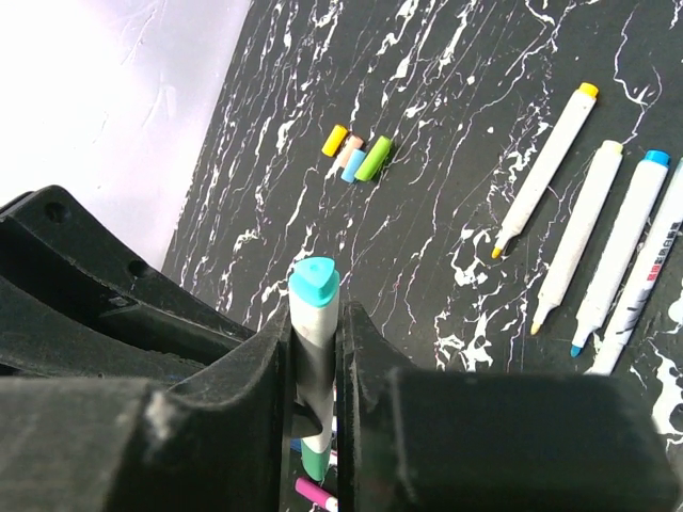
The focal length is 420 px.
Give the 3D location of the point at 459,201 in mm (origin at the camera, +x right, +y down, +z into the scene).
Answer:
(84, -42, 299)

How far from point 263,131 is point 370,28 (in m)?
0.200

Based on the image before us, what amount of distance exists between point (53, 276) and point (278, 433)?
0.365 feet

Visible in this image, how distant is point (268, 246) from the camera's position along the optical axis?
1.597 feet

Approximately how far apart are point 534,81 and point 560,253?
0.120 metres

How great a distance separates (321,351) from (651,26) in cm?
25.5

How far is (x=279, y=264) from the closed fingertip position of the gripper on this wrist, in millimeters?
321

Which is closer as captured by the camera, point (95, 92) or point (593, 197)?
point (593, 197)

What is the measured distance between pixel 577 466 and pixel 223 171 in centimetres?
64.3

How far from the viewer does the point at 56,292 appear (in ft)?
0.473

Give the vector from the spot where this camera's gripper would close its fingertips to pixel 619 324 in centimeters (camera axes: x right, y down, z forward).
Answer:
(14.4, 1.5, 5.5)

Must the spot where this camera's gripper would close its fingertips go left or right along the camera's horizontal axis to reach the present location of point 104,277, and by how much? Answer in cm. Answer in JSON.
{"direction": "left", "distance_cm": 7.3}

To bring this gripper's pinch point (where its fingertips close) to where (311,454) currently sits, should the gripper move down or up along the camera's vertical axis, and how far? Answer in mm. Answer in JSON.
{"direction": "down", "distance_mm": 61}

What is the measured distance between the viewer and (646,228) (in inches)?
8.26

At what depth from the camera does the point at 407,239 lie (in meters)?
0.330

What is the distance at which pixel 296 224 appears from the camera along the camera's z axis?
1.483ft

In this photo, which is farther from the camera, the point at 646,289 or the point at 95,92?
the point at 95,92

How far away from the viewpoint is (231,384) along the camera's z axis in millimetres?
73

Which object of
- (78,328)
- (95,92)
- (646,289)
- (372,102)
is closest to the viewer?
(78,328)

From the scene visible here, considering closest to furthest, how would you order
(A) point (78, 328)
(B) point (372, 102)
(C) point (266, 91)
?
(A) point (78, 328)
(B) point (372, 102)
(C) point (266, 91)

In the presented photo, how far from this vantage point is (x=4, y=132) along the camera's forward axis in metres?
0.587

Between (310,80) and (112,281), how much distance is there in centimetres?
40.4

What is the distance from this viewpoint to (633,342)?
0.206 meters

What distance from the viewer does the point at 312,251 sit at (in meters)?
0.422

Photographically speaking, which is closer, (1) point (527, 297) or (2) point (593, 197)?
(2) point (593, 197)

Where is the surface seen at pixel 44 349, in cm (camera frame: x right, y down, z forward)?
(-8.5, 2.6, 11.9)

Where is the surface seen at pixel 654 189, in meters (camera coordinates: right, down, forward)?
(0.154, -0.035, 0.205)
